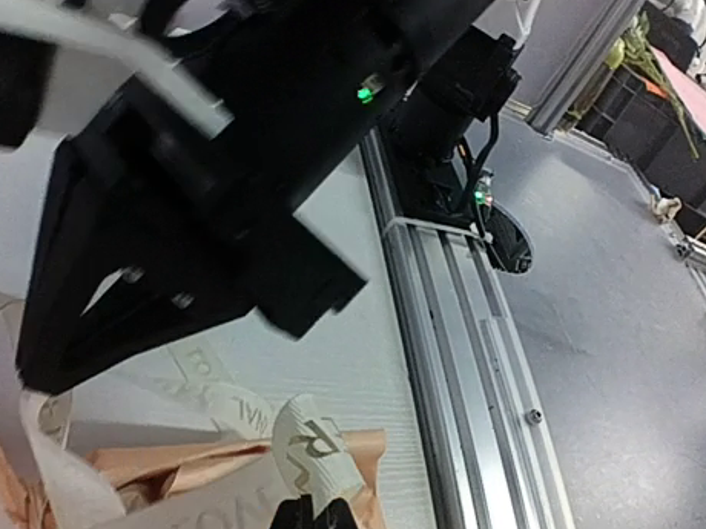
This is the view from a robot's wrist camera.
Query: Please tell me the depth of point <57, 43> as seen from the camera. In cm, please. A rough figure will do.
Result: Roughly 8 cm
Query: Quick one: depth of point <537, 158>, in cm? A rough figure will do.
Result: Roughly 64 cm
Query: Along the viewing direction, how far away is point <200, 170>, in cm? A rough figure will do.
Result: Roughly 11 cm
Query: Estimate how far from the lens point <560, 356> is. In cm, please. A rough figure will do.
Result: Roughly 40 cm
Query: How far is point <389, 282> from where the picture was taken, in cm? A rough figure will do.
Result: Roughly 39 cm
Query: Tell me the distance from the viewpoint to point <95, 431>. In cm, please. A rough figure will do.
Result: Roughly 21 cm
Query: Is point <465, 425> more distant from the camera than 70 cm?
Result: No
